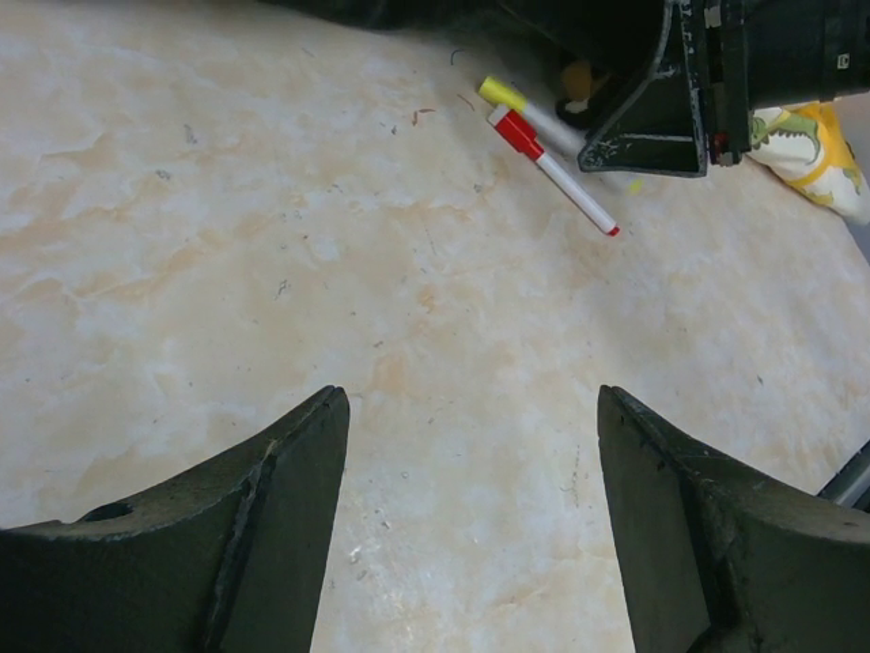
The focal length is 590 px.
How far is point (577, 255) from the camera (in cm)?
36.6
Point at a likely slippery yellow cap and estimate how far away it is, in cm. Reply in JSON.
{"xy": [496, 91], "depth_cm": 36.9}
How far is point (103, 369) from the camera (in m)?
0.210
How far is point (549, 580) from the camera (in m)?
0.271
